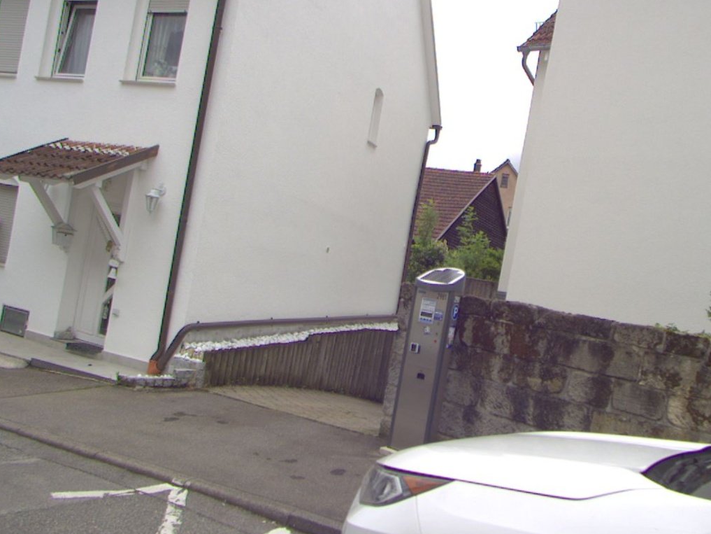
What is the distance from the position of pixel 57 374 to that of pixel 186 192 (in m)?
2.76

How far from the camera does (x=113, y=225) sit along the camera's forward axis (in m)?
9.85

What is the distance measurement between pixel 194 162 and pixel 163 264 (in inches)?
55.9

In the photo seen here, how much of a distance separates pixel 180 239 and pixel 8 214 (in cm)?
399

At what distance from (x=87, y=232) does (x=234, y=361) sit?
3250 millimetres

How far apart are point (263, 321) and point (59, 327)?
2.97 metres

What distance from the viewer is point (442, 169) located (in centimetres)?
3334

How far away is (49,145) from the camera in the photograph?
34.7 feet

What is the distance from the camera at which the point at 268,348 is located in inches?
401

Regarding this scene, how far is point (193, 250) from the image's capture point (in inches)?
375

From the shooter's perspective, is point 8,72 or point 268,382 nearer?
point 268,382

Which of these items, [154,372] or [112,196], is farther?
[112,196]

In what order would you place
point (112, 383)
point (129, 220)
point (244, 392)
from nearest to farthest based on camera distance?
point (112, 383)
point (244, 392)
point (129, 220)

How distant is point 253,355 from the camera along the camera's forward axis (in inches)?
387

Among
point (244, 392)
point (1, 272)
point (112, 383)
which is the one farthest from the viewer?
point (1, 272)

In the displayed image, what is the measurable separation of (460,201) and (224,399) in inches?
901

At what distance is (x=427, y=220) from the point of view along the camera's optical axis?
26464mm

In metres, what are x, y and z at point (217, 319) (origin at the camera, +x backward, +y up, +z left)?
(-10.12, -0.74, 1.96)

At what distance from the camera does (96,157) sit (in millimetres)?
9778

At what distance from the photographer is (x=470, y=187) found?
103 feet

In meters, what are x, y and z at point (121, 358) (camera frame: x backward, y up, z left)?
(-9.89, -1.25, 3.24)

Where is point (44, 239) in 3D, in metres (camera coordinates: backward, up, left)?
(-10.93, 0.38, 4.69)

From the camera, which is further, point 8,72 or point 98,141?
point 8,72
